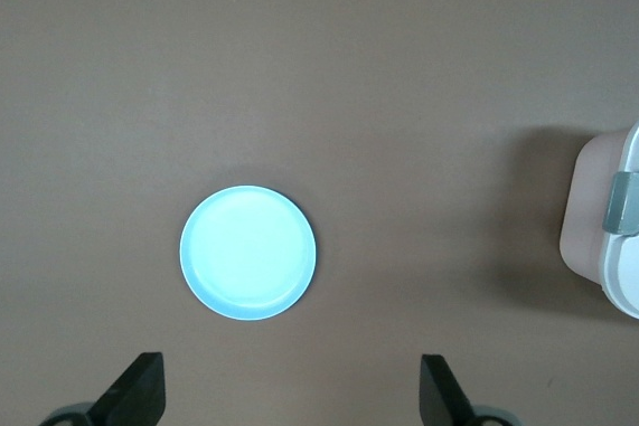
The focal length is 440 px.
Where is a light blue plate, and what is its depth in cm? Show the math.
Location: (246, 238)
Edge pixels: (180, 253), (316, 253)
Size in the image = 316 − 180 = 136 px
Real size ≈ 18.5 cm
Depth = focal length × real size ÷ size in the image = 440 × 18.5 ÷ 136 = 59.9 cm
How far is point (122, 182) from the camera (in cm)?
60.1
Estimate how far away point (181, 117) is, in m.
0.592
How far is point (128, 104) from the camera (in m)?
0.591
